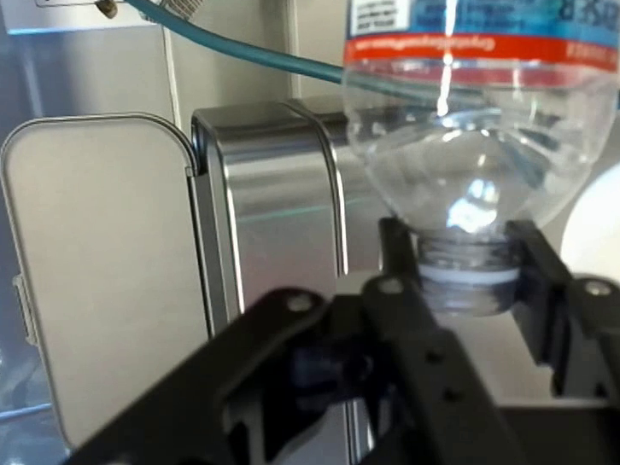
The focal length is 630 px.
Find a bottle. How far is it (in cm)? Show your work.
Pixel: (482, 89)
Opposite edges: (344, 84), (617, 103)
Size in pixels = √((617 − 344)² + (103 − 84)²) = 274 px
Physical size ≈ 6.4 cm
Distance = focal length × physical size ÷ size in pixels = 630 × 6.4 ÷ 274 = 14.7 cm
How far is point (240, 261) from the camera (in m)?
0.26
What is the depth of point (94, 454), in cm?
8.3
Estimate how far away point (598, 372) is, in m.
0.10
